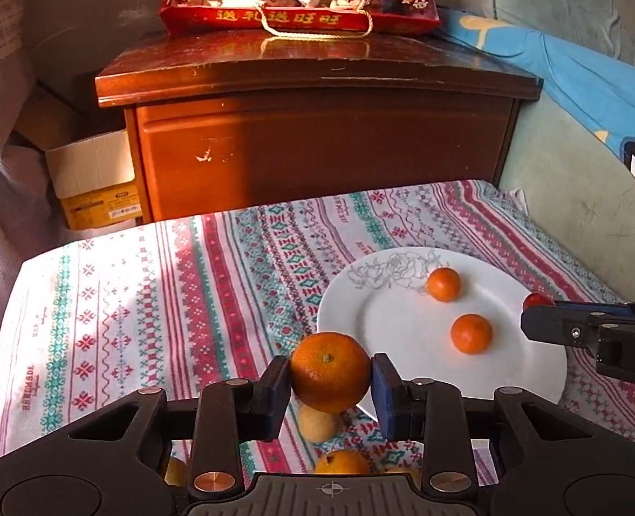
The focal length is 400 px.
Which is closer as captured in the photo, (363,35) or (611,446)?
(611,446)

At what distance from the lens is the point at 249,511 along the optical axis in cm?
5.3

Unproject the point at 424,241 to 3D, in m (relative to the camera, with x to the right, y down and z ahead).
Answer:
(0.111, -0.017, 0.411)

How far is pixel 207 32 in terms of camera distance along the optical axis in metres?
0.510

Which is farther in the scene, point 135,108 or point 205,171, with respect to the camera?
point 205,171

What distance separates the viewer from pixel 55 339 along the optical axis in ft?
0.918

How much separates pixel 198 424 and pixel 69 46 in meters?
0.792

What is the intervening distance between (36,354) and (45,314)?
0.144 feet

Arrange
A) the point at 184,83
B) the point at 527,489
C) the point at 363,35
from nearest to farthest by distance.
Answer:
1. the point at 527,489
2. the point at 184,83
3. the point at 363,35

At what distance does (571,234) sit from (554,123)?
137 millimetres

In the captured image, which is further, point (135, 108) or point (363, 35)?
point (363, 35)

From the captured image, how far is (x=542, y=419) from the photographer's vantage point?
0.251 ft

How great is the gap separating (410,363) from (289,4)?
1.595ft

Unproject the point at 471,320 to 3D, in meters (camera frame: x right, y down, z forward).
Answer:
(0.116, 0.047, 0.288)

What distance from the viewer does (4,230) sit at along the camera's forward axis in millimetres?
409

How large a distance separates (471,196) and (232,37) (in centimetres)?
36.8

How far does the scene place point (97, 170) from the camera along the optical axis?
46.9cm

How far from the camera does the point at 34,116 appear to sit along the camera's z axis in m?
0.481

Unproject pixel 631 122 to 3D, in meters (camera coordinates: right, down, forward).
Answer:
(0.319, -0.142, 0.302)

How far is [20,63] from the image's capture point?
0.409m

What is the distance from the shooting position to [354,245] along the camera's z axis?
39.8 centimetres

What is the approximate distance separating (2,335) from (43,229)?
0.841ft

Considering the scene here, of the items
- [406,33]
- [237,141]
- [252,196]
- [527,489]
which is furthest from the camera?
[406,33]
